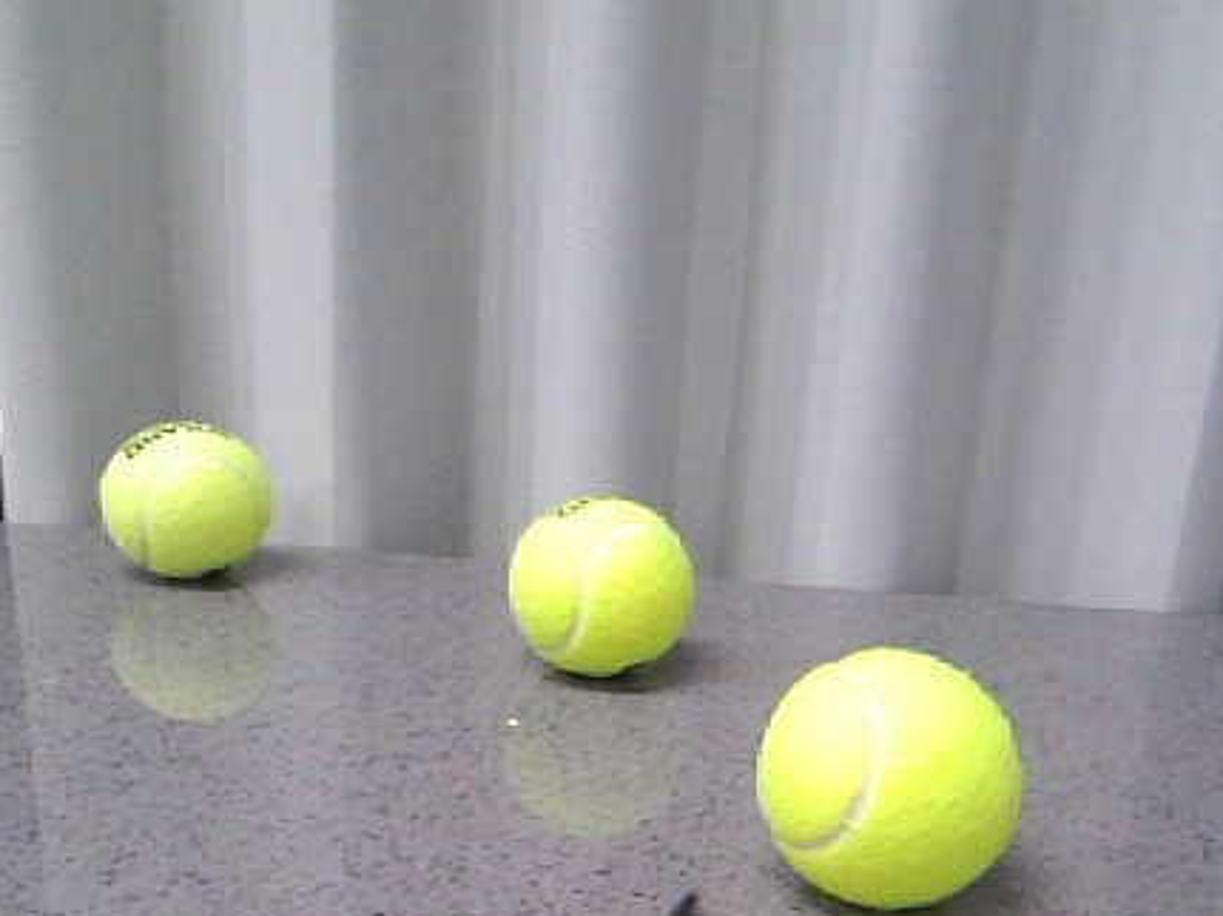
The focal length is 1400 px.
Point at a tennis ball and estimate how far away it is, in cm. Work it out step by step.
Location: (888, 755)
Opposite edges: (760, 804), (1017, 753)
Span in pixels = sqrt((1017 - 760)^2 + (804 - 753)^2) = 262 px
True span ≈ 6.5 cm
Distance from the camera = focal length * true span / span in pixels = 1400 * 6.5 / 262 = 34.7 cm
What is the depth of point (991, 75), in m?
0.607
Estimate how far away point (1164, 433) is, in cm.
64.0
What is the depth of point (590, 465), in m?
0.660
